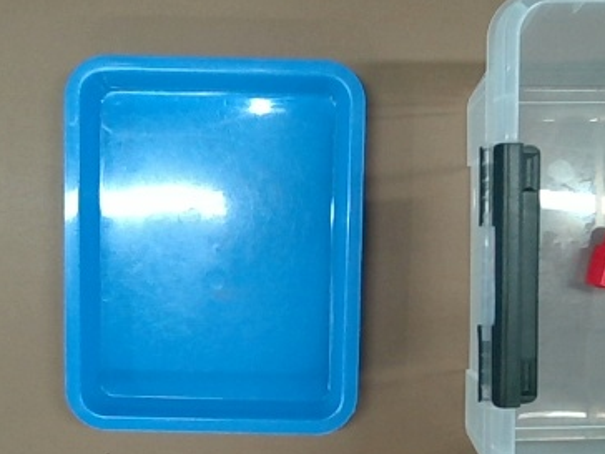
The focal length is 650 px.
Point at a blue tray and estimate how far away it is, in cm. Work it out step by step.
Location: (88, 246)
Opposite edges: (209, 431), (217, 58)
Size in pixels = √((217 − 209)² + (431 − 58)²) = 373 px
Actual size ≈ 33.0 cm
Depth = focal length × actual size ÷ size in pixels = 650 × 33.0 ÷ 373 = 57.5 cm
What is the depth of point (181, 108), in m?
0.59
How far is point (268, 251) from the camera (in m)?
0.60
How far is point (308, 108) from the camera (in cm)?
58.9
